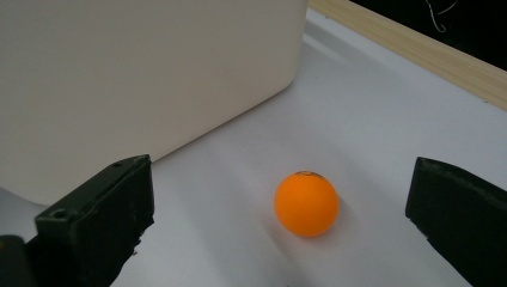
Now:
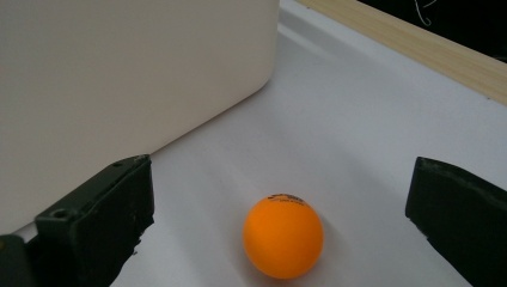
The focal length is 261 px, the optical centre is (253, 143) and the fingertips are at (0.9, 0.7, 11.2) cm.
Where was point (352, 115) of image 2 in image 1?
[365, 117]
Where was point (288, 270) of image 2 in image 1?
[309, 230]
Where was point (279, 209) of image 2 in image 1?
[304, 181]
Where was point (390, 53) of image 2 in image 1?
[400, 60]
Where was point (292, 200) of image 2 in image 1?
[314, 175]
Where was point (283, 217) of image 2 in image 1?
[308, 187]
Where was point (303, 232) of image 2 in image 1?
[322, 199]
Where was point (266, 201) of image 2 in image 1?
[293, 176]
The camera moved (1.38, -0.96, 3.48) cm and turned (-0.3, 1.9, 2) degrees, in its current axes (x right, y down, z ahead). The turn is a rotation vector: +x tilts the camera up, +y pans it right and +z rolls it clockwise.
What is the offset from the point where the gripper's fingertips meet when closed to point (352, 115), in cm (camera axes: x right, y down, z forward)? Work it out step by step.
Match in image 1: (365, 117)
Lens distortion: small
Corrected for the turn = (365, 117) rotated by (0.3, -1.9, -2) degrees = (354, 112)
Shift in y = 112 − 115 = -3 px, too small to triangulate
Estimated depth ≈ 20.5 cm
Right of the camera = (x − centre x) × depth ÷ focal length = (352 − 253) × 20.5 ÷ 261 = 7.8 cm
Down from the camera = (y − centre y) × depth ÷ focal length = (115 − 143) × 20.5 ÷ 261 = -2.2 cm
From the fingertips = (right, down, depth) − fingertips = (7.8, -2.2, 20.5) − (0.9, 0.7, 11.2) = (6.9, -2.9, 9.3) cm
Between the fingers? no
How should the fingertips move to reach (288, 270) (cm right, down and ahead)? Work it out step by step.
Match in image 1: (309, 230)
Lens distortion: small
Corrected for the turn = (309, 230) rotated by (0.3, -1.9, -2) degrees = (303, 226)
Shift in y = 226 − 270 = -44 px
Pixels from centre = 226 − 143 = 83 px
Depth = (focal length × move down − pixels from centre × move ahead) ÷ shift = (261 × (-0.96) − 83 × 3.48) ÷ (-44) = (-250.56 − 288.84) ÷ (-44) = -539.4 ÷ (-44) = 12.3 cm
Right of the camera = (x − centre x) × depth ÷ focal length = (288 − 253) × 12.3 ÷ 261 = 1.6 cm
Down from the camera = (y − centre y) × depth ÷ focal length = (270 − 143) × 12.3 ÷ 261 = 6.0 cm
From the fingertips = (right, down, depth) − fingertips = (1.6, 6.0, 12.3) − (0.9, 0.7, 11.2) = (0.7, 5.3, 1.1) cm
Between the fingers? no
